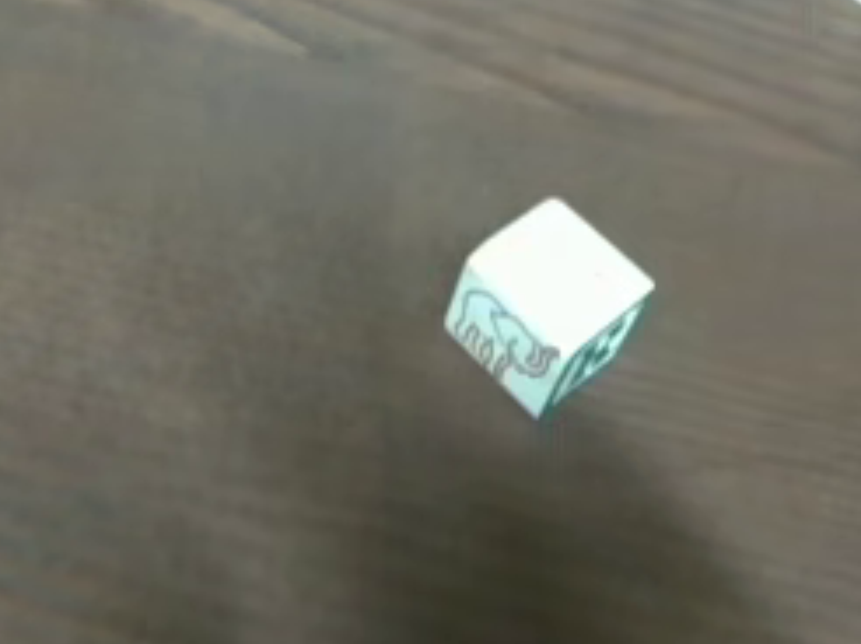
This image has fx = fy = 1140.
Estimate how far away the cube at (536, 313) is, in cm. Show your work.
Real size ≈ 3.7 cm
Endpoints: (485, 365), (606, 243)
Size in the image = √((606 − 485)² + (365 − 243)²) = 172 px
Distance = focal length × real size ÷ size in the image = 1140 × 3.7 ÷ 172 = 24.5 cm
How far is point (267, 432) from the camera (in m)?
0.238
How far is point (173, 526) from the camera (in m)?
0.222
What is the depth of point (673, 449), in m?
0.251
